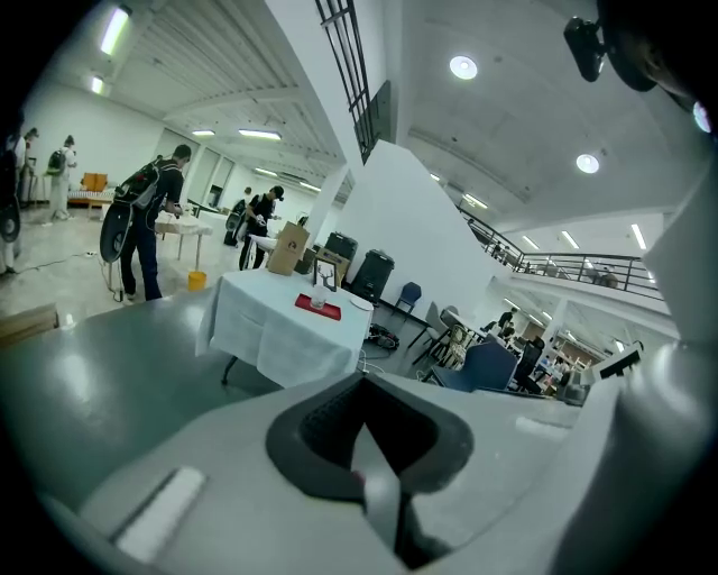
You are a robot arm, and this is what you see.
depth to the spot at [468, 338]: 1.82 m
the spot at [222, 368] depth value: 0.81 m
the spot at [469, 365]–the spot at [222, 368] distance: 1.82 m
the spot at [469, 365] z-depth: 1.22 m
